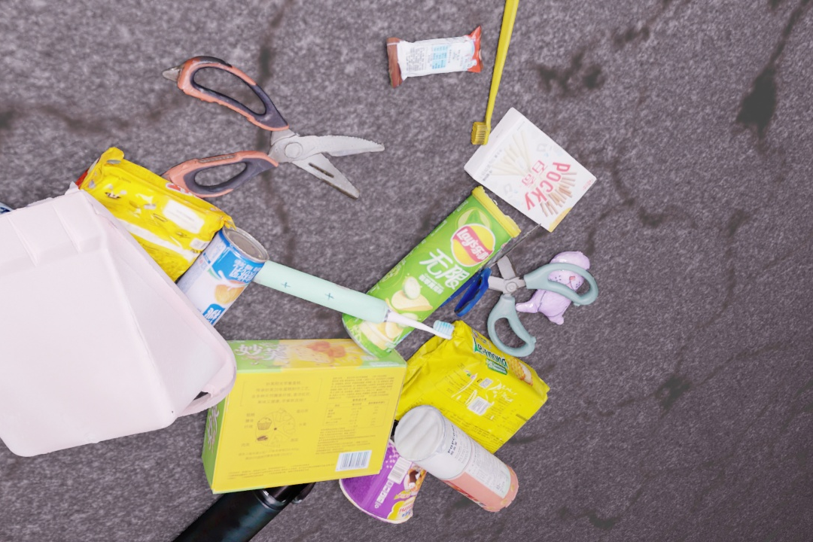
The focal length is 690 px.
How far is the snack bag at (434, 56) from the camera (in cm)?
64.9
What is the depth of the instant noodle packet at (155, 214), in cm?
60.4
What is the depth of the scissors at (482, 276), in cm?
79.6
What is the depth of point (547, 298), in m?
0.894
